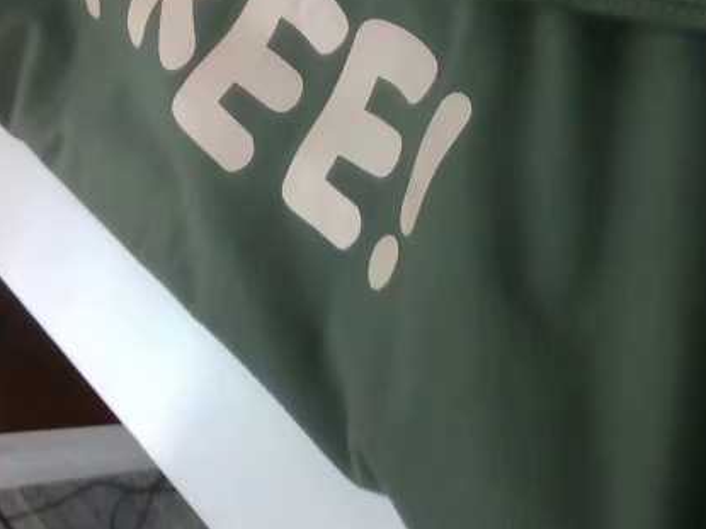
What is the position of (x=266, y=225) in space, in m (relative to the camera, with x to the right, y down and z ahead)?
(-0.025, -0.011, 0.295)

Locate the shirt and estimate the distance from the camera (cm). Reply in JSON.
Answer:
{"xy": [633, 322], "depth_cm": 22.6}

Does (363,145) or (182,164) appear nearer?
(363,145)

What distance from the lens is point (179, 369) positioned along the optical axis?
1.044 feet

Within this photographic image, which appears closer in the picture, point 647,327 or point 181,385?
point 647,327

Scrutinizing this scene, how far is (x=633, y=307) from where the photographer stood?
226 mm

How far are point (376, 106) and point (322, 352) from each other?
2.69 inches

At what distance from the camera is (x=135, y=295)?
13.16 inches

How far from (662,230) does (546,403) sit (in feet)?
0.154

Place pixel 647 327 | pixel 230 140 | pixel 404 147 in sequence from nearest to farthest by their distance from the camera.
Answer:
pixel 647 327, pixel 404 147, pixel 230 140

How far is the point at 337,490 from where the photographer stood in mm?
278

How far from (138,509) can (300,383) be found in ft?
3.627

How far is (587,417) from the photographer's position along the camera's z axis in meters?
0.231

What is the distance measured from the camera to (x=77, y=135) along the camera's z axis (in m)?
0.355

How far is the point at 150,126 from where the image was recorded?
0.334 metres

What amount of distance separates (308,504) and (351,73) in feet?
0.387

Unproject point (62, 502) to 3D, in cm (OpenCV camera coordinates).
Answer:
(-39.6, 32.6, 142.1)

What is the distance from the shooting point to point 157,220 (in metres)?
0.324
